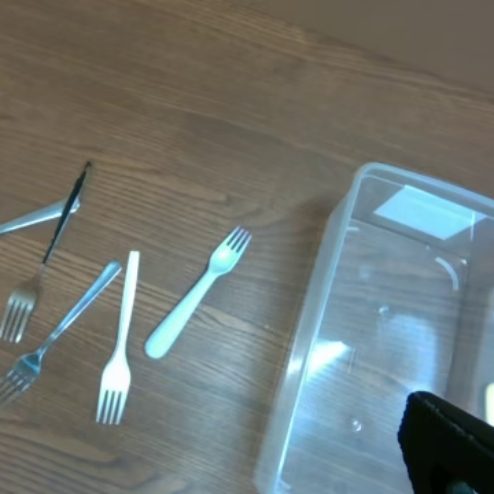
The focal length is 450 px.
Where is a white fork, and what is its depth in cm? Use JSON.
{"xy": [192, 297], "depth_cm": 45.1}
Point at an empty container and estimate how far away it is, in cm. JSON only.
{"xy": [405, 342], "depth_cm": 45.6}
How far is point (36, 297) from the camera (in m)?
0.445
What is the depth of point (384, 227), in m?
0.484
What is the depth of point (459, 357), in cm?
45.5
